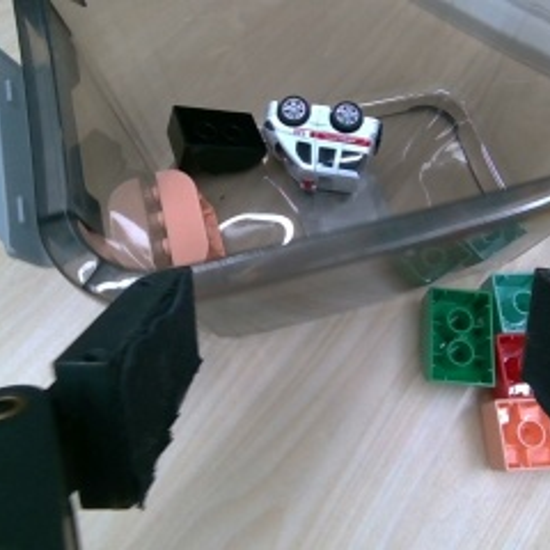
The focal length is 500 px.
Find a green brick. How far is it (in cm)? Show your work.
Pixel: (459, 310)
Opposite edges: (458, 289), (458, 381)
Span in pixels = 381 - 289 = 92 px
Physical span ≈ 4.6 cm
Distance = focal length * physical span / span in pixels = 500 * 4.6 / 92 = 25.0 cm
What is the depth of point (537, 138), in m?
0.32
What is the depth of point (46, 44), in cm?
17.1
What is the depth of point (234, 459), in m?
0.24
